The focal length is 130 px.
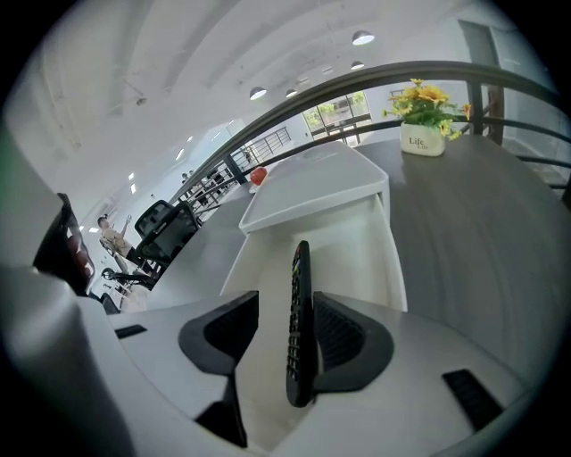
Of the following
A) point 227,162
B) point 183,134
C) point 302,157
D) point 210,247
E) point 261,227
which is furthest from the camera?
point 183,134

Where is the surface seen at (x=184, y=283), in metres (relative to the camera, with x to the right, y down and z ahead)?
(-0.293, 0.166, 0.326)

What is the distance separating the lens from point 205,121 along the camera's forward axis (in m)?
3.500

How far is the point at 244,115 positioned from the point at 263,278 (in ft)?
23.030

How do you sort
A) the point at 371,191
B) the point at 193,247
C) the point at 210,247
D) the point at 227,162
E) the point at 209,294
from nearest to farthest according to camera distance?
the point at 371,191 → the point at 209,294 → the point at 210,247 → the point at 193,247 → the point at 227,162

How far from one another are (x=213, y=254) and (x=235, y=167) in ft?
2.505

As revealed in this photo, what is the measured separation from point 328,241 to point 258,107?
25.361 feet

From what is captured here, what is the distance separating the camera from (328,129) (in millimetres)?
6816

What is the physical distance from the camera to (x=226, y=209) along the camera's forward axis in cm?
61.0

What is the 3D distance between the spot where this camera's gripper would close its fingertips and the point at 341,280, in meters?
0.087

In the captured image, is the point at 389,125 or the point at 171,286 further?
the point at 389,125

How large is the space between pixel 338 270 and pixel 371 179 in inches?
4.53

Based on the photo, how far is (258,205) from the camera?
0.228 meters

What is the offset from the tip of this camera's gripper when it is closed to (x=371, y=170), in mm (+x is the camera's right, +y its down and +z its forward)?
(118, -125, 38)

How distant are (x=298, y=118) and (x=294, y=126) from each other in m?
0.545

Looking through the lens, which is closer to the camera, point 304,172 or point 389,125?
point 304,172

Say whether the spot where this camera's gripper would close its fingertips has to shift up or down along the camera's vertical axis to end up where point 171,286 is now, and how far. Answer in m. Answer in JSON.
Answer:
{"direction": "down", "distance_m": 0.144}

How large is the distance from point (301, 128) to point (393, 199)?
912.5 cm

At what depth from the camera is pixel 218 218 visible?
22.65 inches

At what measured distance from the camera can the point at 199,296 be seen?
0.850 feet

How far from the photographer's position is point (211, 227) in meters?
0.536

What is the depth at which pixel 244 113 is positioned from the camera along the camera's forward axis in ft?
15.569

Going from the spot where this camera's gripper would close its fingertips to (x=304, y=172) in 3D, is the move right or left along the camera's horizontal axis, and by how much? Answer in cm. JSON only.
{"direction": "right", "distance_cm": 4.5}

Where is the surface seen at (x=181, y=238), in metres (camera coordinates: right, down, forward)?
(-0.874, 0.100, 0.988)

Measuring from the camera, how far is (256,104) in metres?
4.954

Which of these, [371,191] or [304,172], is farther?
[304,172]

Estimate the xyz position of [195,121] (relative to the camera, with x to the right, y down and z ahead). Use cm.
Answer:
(-282.5, -339.1, 319.9)
